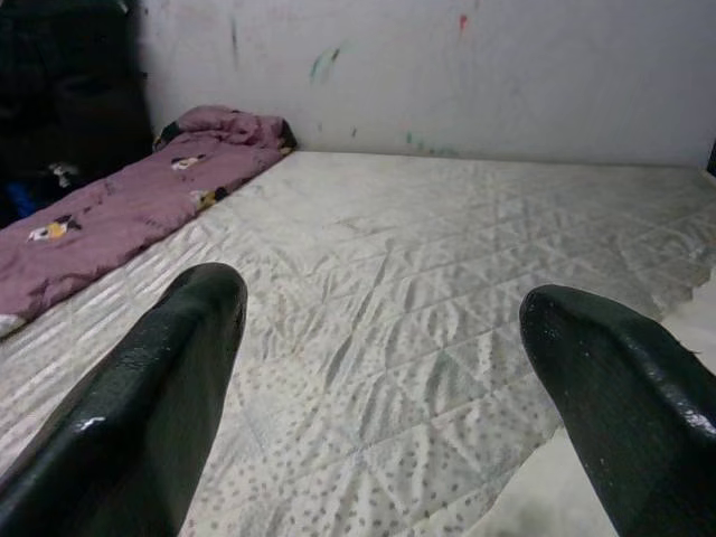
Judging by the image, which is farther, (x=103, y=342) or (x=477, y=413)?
(x=103, y=342)

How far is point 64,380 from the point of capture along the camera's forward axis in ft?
2.140

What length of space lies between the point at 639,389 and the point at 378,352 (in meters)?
0.616

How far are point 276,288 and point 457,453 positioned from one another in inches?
17.52

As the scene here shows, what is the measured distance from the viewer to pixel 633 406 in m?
0.066

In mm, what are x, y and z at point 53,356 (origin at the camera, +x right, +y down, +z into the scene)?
(-474, 138, 702)

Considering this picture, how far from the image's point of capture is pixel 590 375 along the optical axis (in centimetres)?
7.6

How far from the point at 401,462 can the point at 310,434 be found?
0.114m

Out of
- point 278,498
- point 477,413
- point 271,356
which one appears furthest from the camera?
point 271,356

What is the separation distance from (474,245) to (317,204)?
431 millimetres

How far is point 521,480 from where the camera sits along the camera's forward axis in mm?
405

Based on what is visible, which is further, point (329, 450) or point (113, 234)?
point (113, 234)

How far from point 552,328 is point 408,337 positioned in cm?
61.8

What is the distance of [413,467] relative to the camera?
0.506m

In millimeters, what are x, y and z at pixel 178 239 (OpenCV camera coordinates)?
(-412, -62, 1032)

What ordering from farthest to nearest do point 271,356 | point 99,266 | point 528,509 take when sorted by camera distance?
point 99,266, point 271,356, point 528,509

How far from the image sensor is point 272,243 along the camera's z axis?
39.01 inches

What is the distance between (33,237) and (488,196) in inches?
43.16

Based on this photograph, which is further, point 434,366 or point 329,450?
point 434,366

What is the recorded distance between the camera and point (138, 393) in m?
0.059

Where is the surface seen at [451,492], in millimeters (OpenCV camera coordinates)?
(97, 239, 479)

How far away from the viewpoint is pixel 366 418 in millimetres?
567

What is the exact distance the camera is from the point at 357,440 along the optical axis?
54.0 cm
